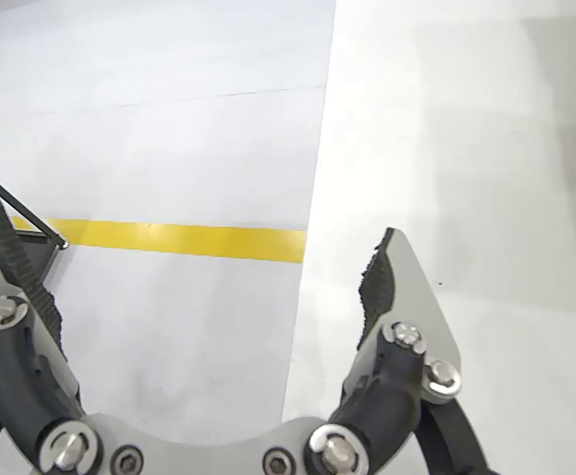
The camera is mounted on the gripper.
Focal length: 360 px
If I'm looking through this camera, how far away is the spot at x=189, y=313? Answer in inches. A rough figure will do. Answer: around 36 inches
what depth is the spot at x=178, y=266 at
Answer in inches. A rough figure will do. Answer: around 39 inches
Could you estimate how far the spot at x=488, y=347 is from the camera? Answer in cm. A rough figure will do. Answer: around 23 centimeters
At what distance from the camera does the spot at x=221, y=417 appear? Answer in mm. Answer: around 795 millimeters
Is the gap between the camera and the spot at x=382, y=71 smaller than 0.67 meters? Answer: yes
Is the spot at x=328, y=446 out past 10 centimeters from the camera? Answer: no
